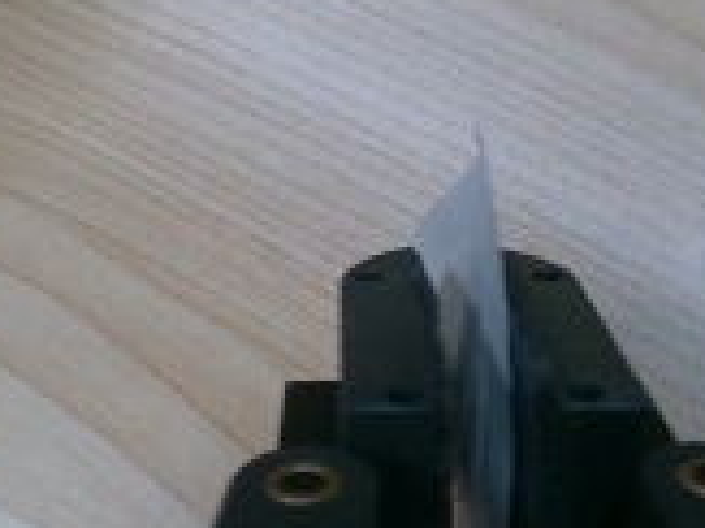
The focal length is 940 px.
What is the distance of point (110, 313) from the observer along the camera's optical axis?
16.0 centimetres

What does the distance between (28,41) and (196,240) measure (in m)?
0.057

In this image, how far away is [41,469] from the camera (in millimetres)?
152

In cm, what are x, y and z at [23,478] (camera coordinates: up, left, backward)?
(-3.5, 5.3, -15.2)

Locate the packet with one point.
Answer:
(460,235)

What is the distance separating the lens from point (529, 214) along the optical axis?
0.153m

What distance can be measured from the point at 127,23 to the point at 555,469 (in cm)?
13.5

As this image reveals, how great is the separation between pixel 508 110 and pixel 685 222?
0.115 feet

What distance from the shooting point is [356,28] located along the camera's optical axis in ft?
0.560

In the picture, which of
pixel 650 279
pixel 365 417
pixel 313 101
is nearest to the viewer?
pixel 365 417

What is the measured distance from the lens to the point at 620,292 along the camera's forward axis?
147mm

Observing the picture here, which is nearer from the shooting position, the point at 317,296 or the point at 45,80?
the point at 317,296

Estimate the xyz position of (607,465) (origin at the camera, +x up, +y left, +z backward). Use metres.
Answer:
(-0.016, -0.021, -0.075)

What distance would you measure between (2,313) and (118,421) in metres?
0.030

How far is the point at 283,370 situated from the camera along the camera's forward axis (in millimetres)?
151

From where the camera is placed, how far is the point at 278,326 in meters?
0.154

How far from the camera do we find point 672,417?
0.139 m

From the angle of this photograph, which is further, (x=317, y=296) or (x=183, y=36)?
(x=183, y=36)
